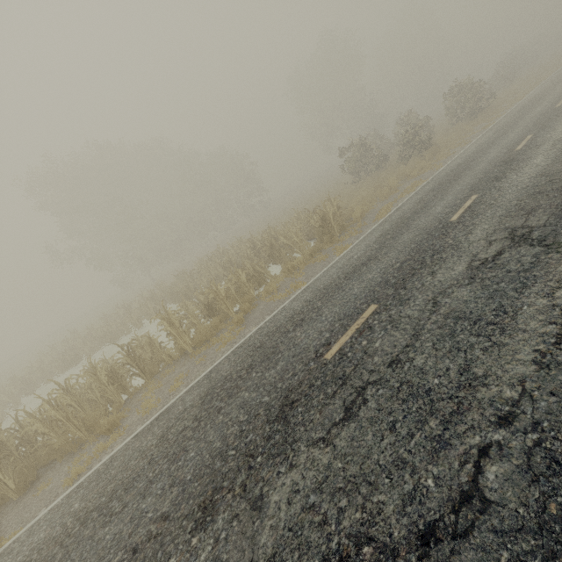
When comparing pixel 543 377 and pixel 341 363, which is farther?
pixel 341 363

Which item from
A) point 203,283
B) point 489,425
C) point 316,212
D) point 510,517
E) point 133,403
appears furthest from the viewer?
point 203,283

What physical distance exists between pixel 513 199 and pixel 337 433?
7.71m

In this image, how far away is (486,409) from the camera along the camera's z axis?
3332mm

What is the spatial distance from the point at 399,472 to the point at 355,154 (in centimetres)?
2451

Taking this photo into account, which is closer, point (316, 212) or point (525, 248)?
point (525, 248)

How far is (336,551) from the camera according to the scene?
112 inches

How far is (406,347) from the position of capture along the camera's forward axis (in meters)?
4.76

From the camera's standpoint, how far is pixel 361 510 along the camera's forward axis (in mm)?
3047

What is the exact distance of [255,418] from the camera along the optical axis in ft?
16.6

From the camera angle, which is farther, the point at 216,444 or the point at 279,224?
the point at 279,224

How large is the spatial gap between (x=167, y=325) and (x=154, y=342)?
164 cm

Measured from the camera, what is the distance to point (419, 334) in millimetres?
4879

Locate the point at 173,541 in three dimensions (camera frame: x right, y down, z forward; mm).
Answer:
(-1446, 3500, 3777)

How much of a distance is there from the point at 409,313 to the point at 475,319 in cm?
113

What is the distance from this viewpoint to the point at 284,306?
9.16 m

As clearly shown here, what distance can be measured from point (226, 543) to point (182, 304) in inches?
453

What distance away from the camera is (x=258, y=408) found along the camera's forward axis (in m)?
5.25

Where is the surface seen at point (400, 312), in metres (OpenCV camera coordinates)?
(2.41, 0.63, 5.65)

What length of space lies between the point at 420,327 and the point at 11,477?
1078cm

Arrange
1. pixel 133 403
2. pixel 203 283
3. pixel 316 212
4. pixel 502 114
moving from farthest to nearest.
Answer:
pixel 502 114 > pixel 203 283 > pixel 316 212 > pixel 133 403

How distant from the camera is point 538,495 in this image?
2.52m
